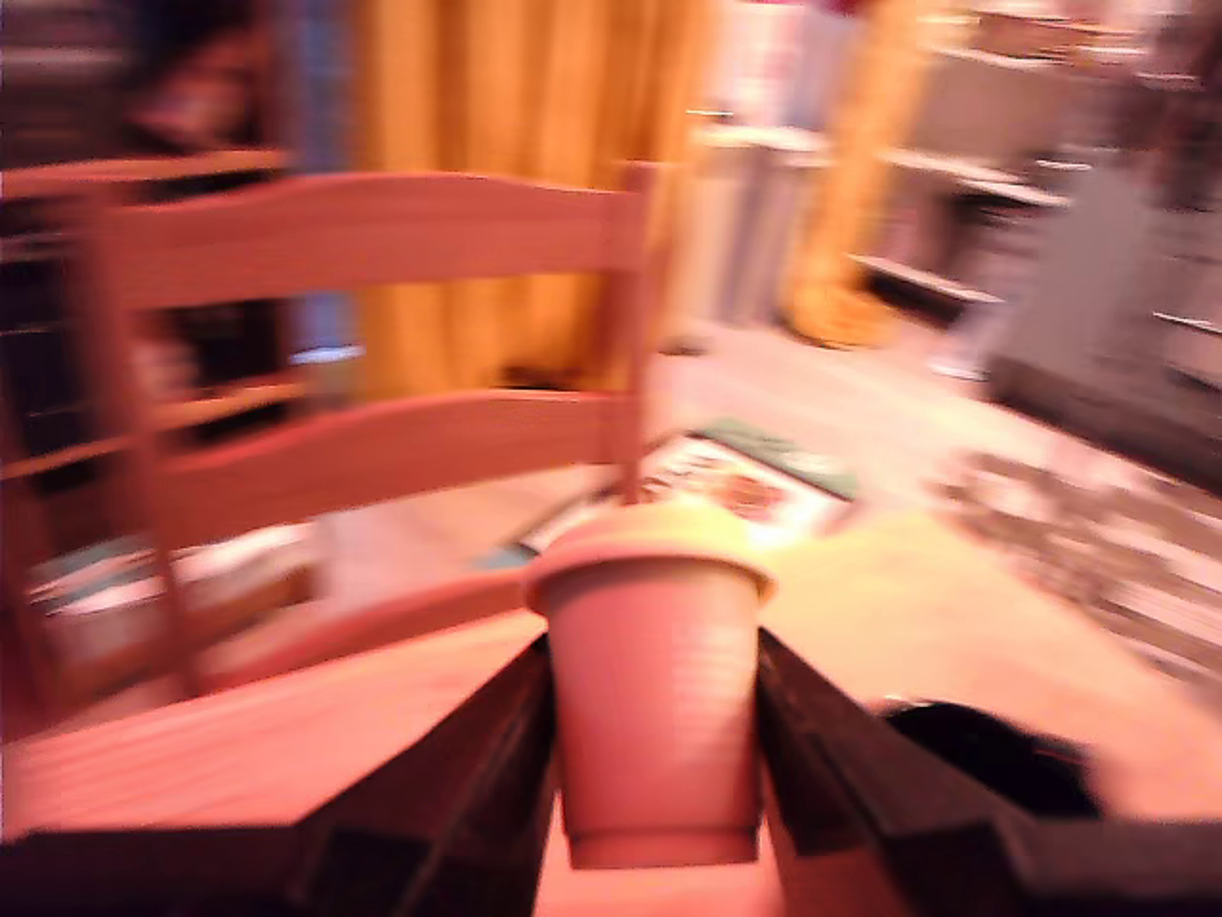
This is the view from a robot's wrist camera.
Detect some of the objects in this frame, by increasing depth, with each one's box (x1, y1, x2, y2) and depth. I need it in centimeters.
wooden chair: [86, 164, 653, 693], 44.5 cm
wooden shelf: [2, 147, 288, 199], 90.3 cm
wooden shelf: [0, 437, 128, 480], 106.2 cm
wooden shelf: [158, 373, 309, 430], 120.8 cm
yellow curtain: [353, 0, 714, 397], 143.7 cm
book: [479, 418, 859, 569], 183.4 cm
patterned rug: [938, 453, 1222, 705], 183.5 cm
white shelf: [962, 180, 1071, 208], 236.4 cm
white shelf: [697, 124, 831, 164], 240.3 cm
white shelf: [884, 147, 1018, 183], 249.0 cm
yellow curtain: [789, 0, 947, 348], 249.0 cm
wooden shelf: [850, 254, 1002, 304], 264.4 cm

